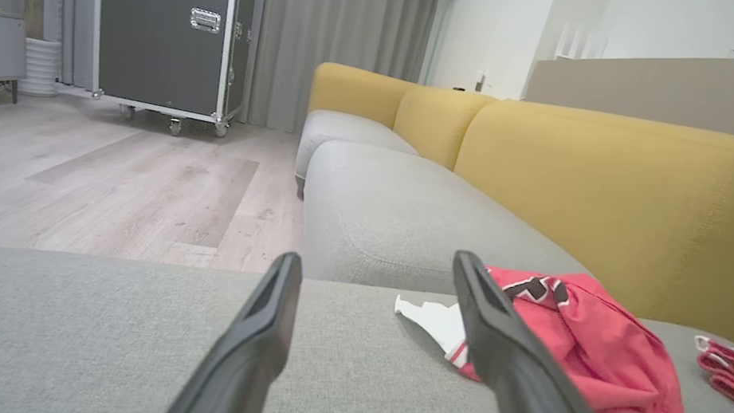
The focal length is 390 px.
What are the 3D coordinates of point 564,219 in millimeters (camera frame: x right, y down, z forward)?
(506, 34, 984)

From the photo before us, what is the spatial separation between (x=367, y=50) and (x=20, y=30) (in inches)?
93.54

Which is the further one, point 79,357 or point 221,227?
point 221,227

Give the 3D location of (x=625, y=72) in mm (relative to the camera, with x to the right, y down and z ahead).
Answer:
(875, -457, 1314)

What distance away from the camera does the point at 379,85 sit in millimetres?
2757

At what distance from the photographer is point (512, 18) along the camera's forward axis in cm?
213.2

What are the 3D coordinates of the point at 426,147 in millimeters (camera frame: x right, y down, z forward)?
(311, -307, 2046)

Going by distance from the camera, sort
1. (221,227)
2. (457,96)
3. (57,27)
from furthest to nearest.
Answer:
1. (57,27)
2. (457,96)
3. (221,227)

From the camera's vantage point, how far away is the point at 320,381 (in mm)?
275

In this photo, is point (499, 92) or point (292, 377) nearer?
point (292, 377)

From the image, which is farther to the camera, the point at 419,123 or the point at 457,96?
the point at 419,123

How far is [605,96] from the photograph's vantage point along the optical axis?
1.382 metres

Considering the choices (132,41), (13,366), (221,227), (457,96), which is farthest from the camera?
(132,41)

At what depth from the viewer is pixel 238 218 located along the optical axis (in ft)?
4.849

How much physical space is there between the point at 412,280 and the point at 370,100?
2.315 meters

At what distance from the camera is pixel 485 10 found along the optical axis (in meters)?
2.486

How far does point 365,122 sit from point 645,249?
1.950 meters

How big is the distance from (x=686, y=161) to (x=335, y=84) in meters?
2.301

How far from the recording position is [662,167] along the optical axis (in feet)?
2.510

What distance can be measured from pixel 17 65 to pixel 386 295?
2.823 meters

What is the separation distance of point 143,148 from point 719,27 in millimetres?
2469

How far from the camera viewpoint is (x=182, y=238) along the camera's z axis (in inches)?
48.36

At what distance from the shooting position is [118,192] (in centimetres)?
145.4
